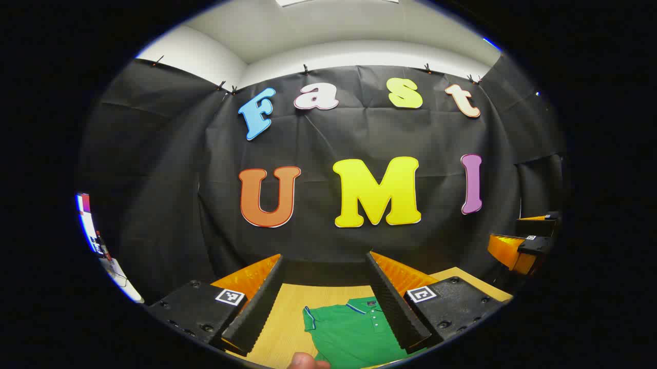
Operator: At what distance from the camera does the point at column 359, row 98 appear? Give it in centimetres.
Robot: 71.9 centimetres
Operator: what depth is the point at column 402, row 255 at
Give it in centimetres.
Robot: 58.5 centimetres
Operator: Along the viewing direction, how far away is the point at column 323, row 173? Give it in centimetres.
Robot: 65.3 centimetres
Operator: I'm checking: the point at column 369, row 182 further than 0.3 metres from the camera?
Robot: yes
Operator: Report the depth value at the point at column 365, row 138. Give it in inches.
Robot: 26.1 inches
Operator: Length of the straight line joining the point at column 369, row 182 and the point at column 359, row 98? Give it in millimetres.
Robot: 511 millimetres
